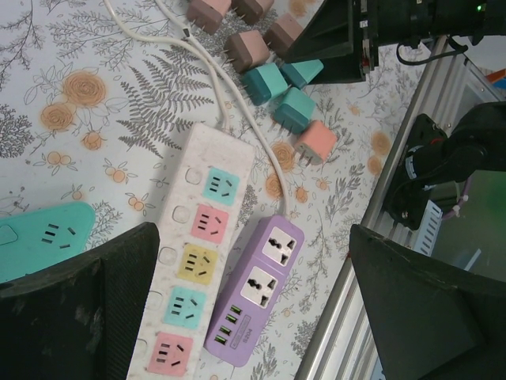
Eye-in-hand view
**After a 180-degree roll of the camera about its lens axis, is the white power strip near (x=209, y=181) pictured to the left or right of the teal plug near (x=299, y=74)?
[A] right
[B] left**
A

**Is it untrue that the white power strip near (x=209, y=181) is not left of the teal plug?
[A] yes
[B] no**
A

